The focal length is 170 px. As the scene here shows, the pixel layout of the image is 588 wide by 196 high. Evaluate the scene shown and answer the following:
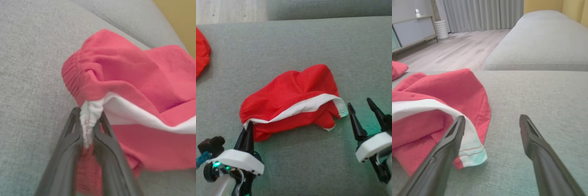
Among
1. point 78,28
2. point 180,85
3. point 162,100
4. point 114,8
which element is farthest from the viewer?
point 114,8

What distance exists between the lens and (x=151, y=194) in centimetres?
14.8

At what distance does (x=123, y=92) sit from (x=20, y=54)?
10.7cm

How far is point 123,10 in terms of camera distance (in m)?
0.568

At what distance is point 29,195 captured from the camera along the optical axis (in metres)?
0.097

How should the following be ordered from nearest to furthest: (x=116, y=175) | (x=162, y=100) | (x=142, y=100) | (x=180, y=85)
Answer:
1. (x=116, y=175)
2. (x=142, y=100)
3. (x=162, y=100)
4. (x=180, y=85)

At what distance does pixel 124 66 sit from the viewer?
4.43 inches

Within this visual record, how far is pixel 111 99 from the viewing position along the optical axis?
0.316 ft

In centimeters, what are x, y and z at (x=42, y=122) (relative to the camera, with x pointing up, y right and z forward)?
(-1.9, -4.2, 12.5)

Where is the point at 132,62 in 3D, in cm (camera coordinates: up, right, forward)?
(2.4, 2.4, 11.7)

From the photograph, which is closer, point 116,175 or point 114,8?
point 116,175

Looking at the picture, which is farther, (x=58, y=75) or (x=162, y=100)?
(x=58, y=75)

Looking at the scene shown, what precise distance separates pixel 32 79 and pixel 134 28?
50.8 centimetres

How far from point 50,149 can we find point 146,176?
9.2cm

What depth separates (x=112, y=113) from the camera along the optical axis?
108mm

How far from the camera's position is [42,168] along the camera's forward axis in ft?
0.357

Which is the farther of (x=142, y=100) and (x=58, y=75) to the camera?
(x=58, y=75)

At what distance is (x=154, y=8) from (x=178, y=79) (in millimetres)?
952

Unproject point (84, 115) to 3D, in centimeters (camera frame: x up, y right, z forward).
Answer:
(-0.9, -0.7, 8.9)

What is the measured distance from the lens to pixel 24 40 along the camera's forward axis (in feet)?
0.532

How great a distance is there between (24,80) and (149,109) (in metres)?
0.099

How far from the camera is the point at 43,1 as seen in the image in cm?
23.6

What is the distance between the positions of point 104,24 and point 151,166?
0.902ft
